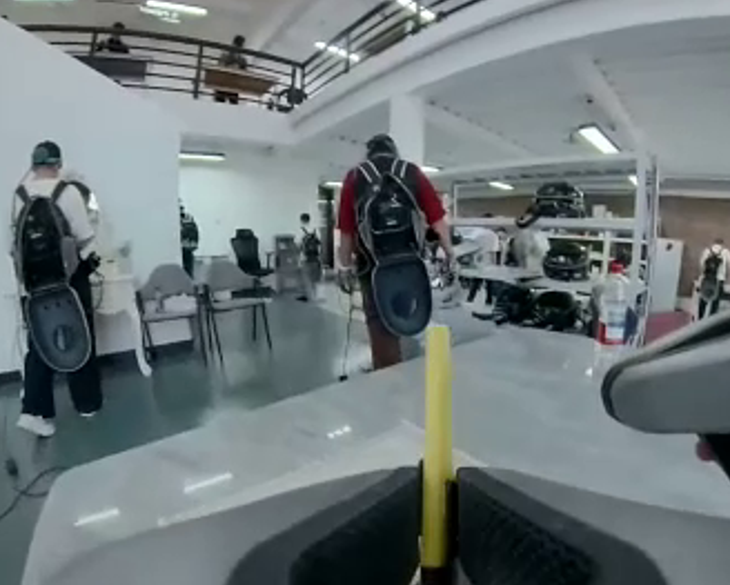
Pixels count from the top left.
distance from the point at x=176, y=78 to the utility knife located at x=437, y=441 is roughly five hundred forty-six centimetres
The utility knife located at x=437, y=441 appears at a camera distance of twelve centimetres.
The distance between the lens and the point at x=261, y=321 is three hundred fifty-eight centimetres.
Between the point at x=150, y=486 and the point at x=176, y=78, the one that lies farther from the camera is the point at x=176, y=78.
